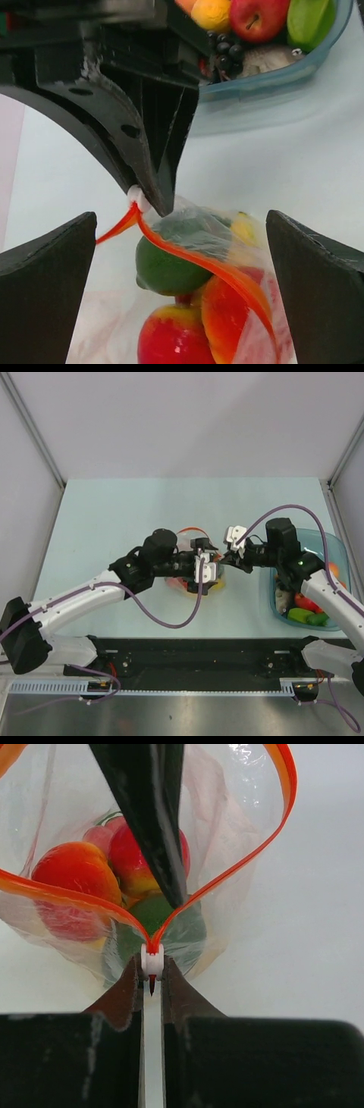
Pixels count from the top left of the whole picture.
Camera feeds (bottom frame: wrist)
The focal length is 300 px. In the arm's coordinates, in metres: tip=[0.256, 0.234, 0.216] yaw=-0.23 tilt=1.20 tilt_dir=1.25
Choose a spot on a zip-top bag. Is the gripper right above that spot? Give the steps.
Zip-top bag: pixel (229, 835)
Spot straight below the gripper: (154, 961)
Offset right in the picture ~ 0.155 m
Offset up in the picture ~ 0.227 m
Picture right, in the arm's axes = (cos(yaw), sin(yaw)) = (cos(-0.23), sin(-0.23)) = (0.974, -0.228)
Picture up, in the arm's axes = (-sin(yaw), cos(yaw)) = (0.228, 0.974)
Move = offset right * picture right + offset up * picture up = 0.155 * (0.974, -0.228) + 0.227 * (0.228, 0.974) = (0.203, 0.186) m
New position = tip + move = (0.256, 0.234) + (0.203, 0.186) = (0.459, 0.420) m
Distance to move = sqrt(0.203**2 + 0.186**2) = 0.275 m
Lined up (within 0.02 m)? 0.275 >= 0.02, so no
